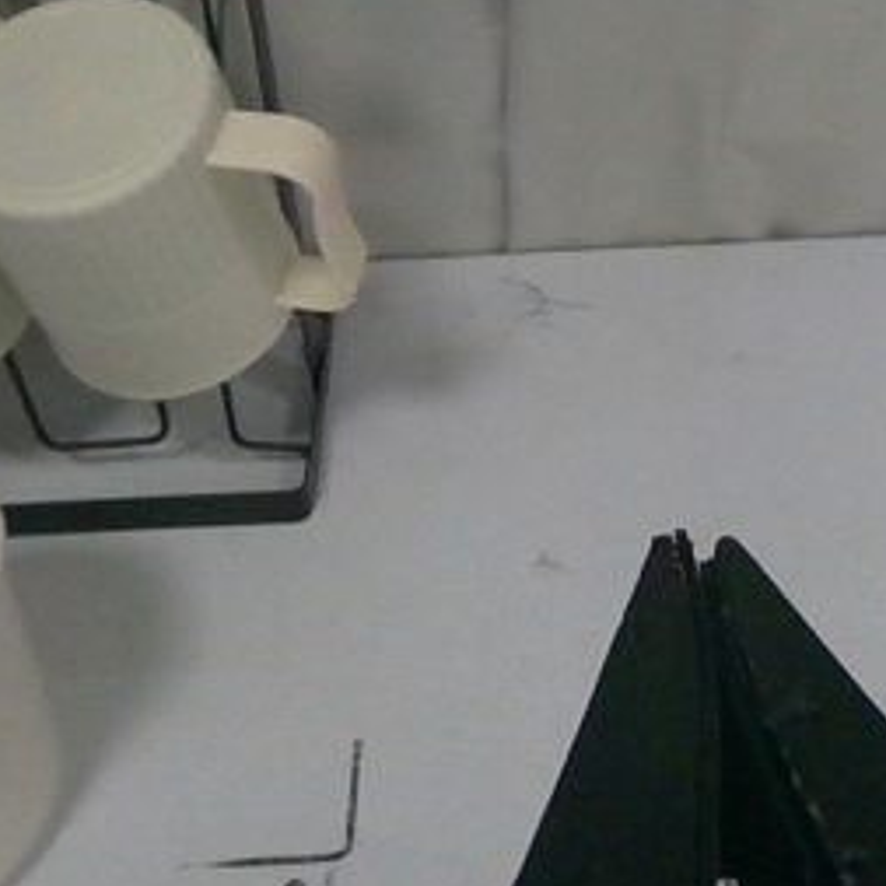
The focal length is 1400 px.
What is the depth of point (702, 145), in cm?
54.6
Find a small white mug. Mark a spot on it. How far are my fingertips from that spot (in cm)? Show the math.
Where the fingertips would meet: at (636, 565), depth: about 10.0 cm
Small white mug: at (99, 162), depth: about 35.0 cm
Forward = object depth - fingertip depth = 35.0 - 10.0 = 25.0 cm
Right of the fingertips: about -11.5 cm
Down from the fingertips: about -4.5 cm
Total distance = sqrt(forward^2 + right^2 + down^2) = sqrt(25.0^2 + (-11.5)^2 + (-4.5)^2) = 27.9 cm
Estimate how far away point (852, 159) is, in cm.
55.8
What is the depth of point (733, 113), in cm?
53.6
